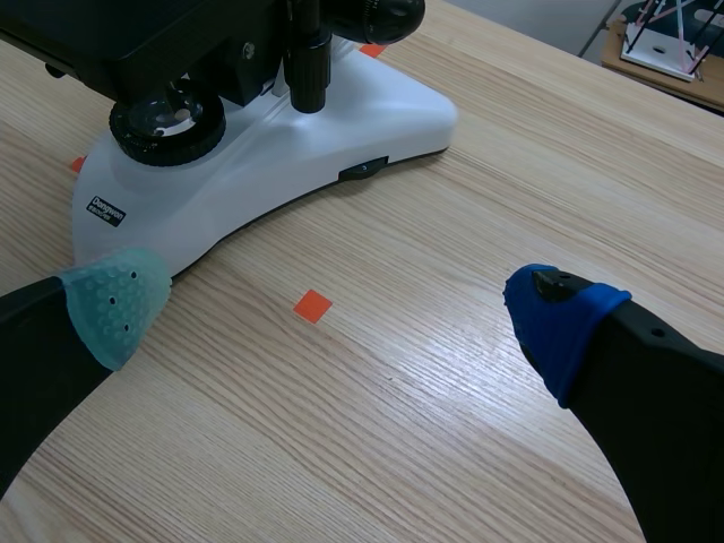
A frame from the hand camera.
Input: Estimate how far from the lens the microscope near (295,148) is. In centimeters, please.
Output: About 29 centimetres.
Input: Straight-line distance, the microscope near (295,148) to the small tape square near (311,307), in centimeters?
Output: My estimate is 11 centimetres.
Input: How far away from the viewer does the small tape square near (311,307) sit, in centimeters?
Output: I'd say 30 centimetres.
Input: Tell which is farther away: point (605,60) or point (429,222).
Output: Point (605,60), by depth.
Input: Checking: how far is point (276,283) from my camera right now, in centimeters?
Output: Close to 30 centimetres.
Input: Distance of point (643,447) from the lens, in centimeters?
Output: Roughly 8 centimetres.
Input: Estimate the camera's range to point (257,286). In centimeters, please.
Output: About 30 centimetres.
